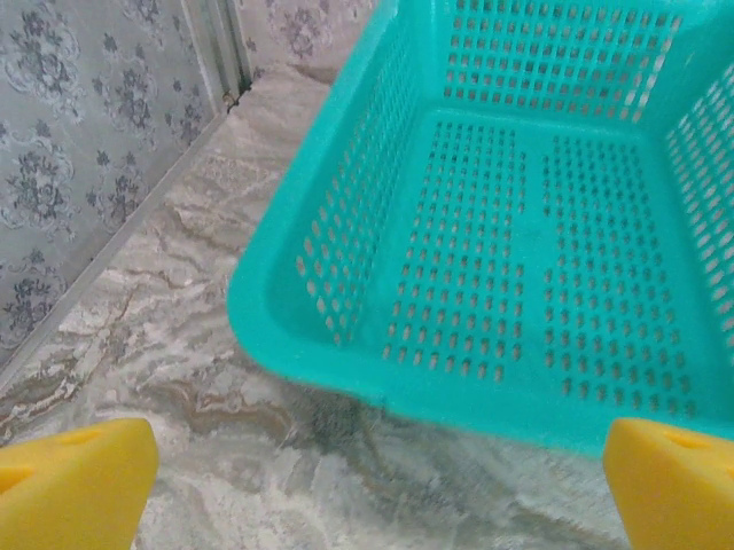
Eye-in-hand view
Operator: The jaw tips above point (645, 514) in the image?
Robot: Yes.
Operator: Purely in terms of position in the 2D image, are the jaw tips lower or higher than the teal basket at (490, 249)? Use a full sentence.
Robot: In the 2D image, the jaw tips appear lower than the teal basket at (490, 249).
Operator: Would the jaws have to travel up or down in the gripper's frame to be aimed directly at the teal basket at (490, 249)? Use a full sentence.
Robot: In the tool frame, pointing straight at the teal basket at (490, 249) requires the gripper to move down.
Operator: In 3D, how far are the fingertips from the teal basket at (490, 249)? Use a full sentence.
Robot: The gap from the gripper tips to the teal basket is around 23.2 centimetres.
